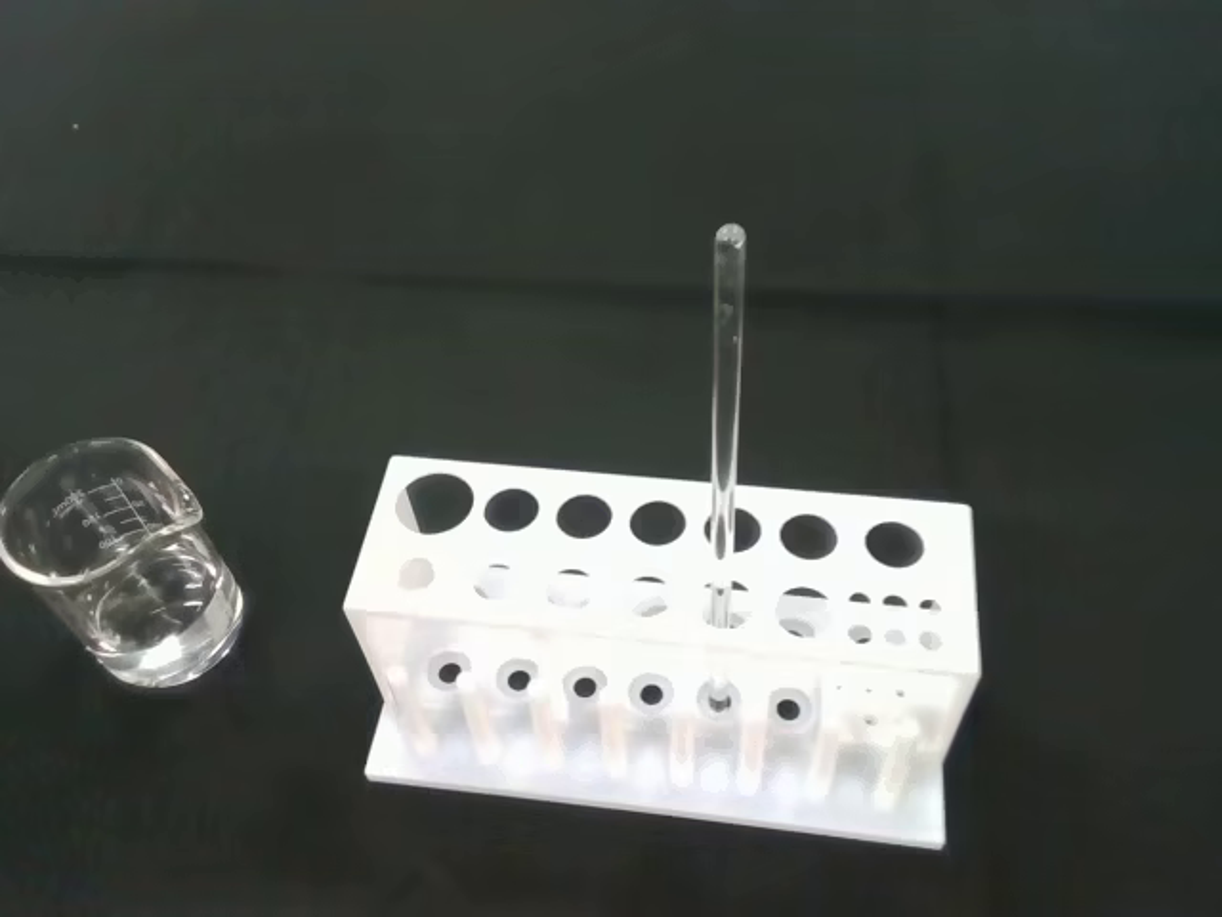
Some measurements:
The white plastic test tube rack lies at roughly 42.3 cm from the camera.
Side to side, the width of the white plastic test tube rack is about 13.3 cm.
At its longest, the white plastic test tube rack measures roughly 22.8 cm.
